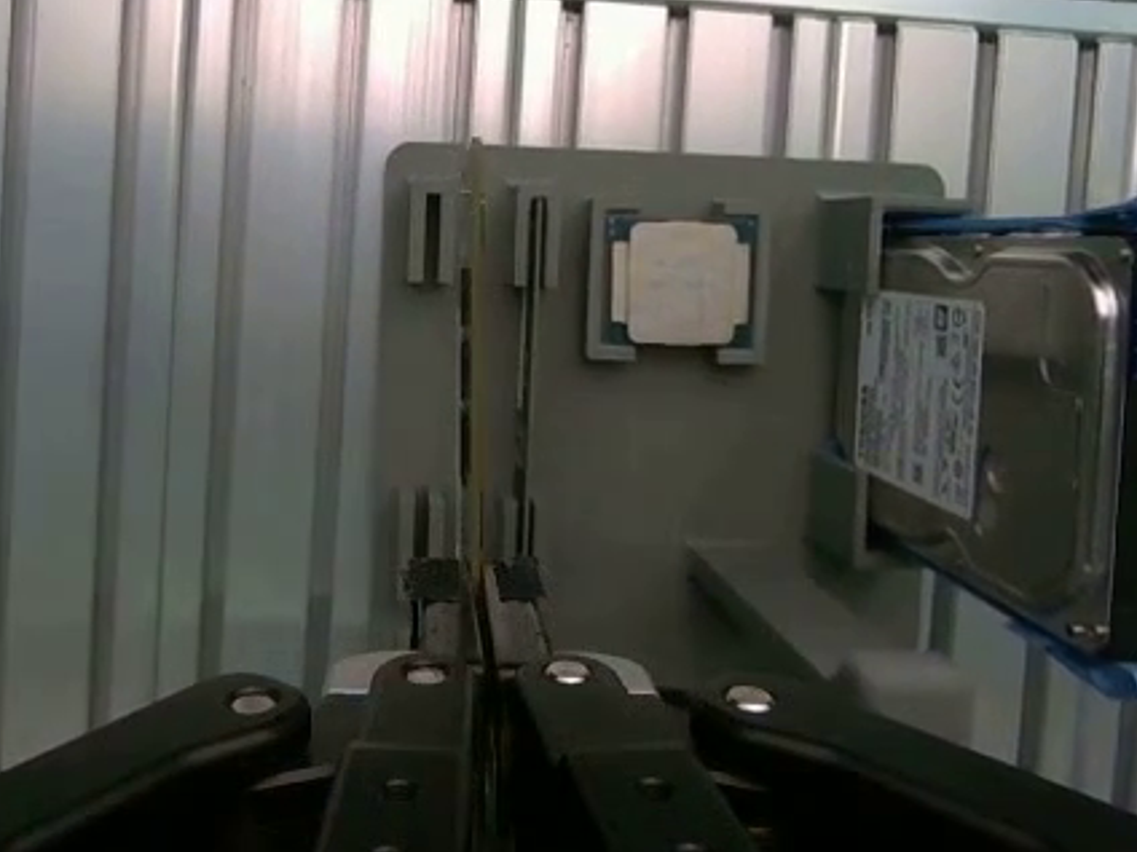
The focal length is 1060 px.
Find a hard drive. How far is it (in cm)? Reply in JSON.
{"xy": [1014, 443], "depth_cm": 27.6}
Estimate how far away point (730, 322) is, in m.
0.375
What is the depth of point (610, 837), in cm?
7.7
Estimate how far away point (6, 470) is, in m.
0.386
